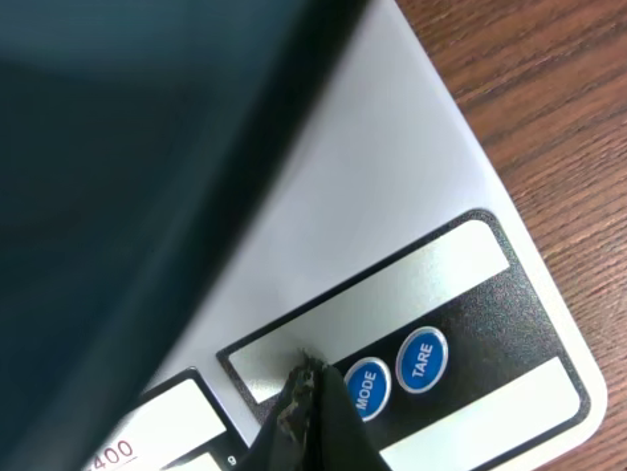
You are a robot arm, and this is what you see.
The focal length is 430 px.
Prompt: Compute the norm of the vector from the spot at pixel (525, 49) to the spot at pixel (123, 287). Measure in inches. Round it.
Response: ~5 inches

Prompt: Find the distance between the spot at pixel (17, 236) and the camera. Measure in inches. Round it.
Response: ~4 inches

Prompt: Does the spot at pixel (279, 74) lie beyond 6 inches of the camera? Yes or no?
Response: no

